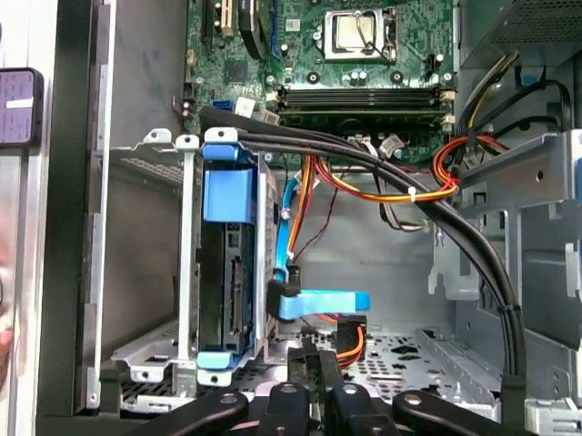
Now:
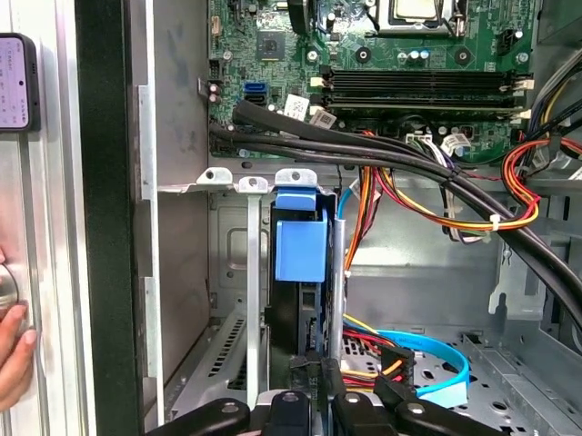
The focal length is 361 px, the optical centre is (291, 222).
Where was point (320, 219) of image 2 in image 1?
[243, 170]
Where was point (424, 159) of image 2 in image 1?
[354, 149]
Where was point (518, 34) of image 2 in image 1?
[439, 58]
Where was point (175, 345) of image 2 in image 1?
[132, 312]
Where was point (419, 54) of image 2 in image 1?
[358, 75]
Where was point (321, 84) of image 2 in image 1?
[275, 98]
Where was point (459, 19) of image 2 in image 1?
[391, 48]
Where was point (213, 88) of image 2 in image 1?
[186, 105]
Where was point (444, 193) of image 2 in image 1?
[377, 180]
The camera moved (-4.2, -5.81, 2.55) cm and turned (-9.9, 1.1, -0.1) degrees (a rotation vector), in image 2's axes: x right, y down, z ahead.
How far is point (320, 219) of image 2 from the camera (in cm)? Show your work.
In image 1: (243, 170)
Lens distortion: small
Corrected for the turn = (243, 170) rotated by (9.9, -1.1, 0.1) degrees = (234, 104)
Disparity in y = 104 - 219 = -115 px
Pixels from centre = 104 - 222 = -118 px
Depth = (focal length * move down - pixels from centre * move ahead) / disparity = (361 * (-5.81) - (-118) * 2.55) / (-115) = (-2097.41 - (-300.9)) / (-115) = -1796.51 / (-115) = 15.6 cm
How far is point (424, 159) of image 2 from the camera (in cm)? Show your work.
In image 1: (354, 149)
Lens distortion: small
Corrected for the turn = (354, 149) rotated by (9.9, -1.1, 0.1) degrees = (350, 81)
Disparity in y = 81 - 159 = -78 px
Pixels from centre = 81 - 222 = -141 px
Depth = (focal length * move down - pixels from centre * move ahead) / disparity = (361 * (-5.81) - (-141) * 2.55) / (-78) = (-2097.41 - (-359.55)) / (-78) = -1737.86 / (-78) = 22.3 cm
